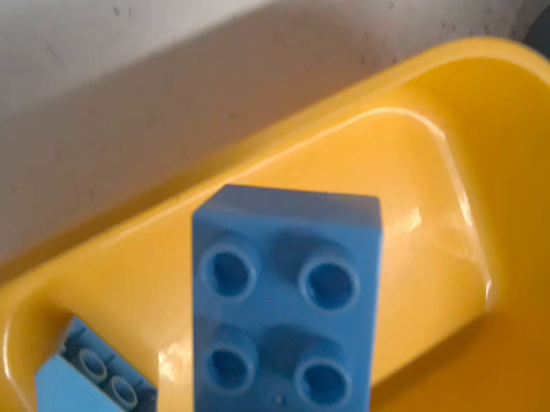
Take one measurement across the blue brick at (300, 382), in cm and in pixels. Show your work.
Real span ~ 3.0 cm
Endpoints: (194, 374), (369, 388)
Span in the image = sqrt((369 - 194)**2 + (388 - 374)**2) = 176 px
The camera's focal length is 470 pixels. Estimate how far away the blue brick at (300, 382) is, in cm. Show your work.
Distance from the camera = focal length * real span / span in the image = 470 * 3.0 / 176 = 8.0 cm
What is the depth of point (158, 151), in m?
0.192
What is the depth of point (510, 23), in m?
0.223
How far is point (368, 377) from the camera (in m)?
0.079
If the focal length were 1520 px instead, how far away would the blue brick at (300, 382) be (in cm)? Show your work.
Distance from the camera = focal length * real span / span in the image = 1520 * 3.0 / 176 = 25.9 cm
